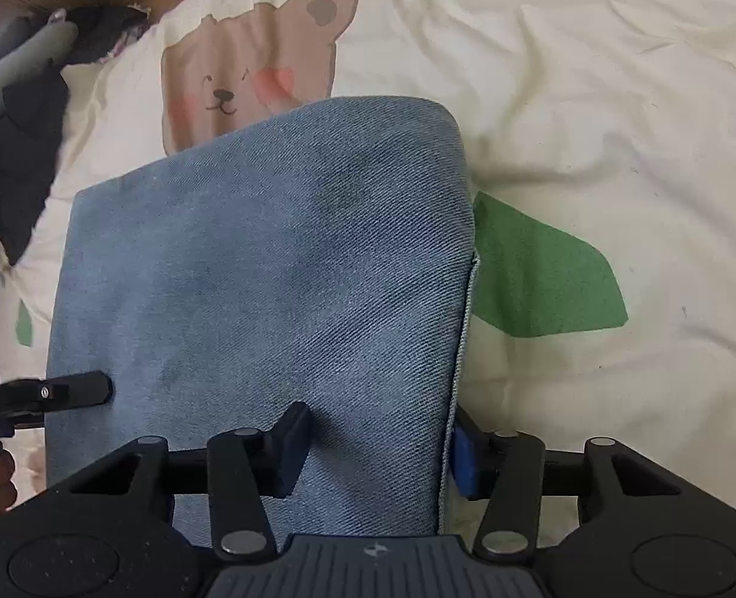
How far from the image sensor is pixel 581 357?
0.15 metres

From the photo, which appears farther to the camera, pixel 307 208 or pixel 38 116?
pixel 38 116

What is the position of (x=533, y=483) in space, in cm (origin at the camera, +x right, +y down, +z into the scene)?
(3.0, 3.3, 7.1)

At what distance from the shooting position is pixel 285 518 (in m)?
0.13

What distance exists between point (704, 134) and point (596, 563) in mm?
168

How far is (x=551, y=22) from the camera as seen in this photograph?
0.18 m

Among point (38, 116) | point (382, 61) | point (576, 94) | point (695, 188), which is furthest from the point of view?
point (38, 116)

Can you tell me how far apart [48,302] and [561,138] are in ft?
1.50

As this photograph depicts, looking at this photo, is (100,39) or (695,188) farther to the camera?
(100,39)

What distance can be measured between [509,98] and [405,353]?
133 mm

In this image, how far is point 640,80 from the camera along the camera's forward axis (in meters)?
0.15

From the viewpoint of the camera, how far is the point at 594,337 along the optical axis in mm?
146

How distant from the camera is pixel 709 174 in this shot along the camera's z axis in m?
0.13

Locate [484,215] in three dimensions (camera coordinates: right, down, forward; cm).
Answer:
(4.8, -3.4, 17.7)

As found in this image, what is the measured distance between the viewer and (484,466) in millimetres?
84

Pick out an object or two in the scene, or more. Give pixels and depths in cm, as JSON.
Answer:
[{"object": "cream bear-print bed cover", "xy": [651, 131], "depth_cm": 14.4}, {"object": "folded blue denim garment", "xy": [275, 274], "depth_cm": 14.9}]

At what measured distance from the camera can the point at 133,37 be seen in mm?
488

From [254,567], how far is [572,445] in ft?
0.42
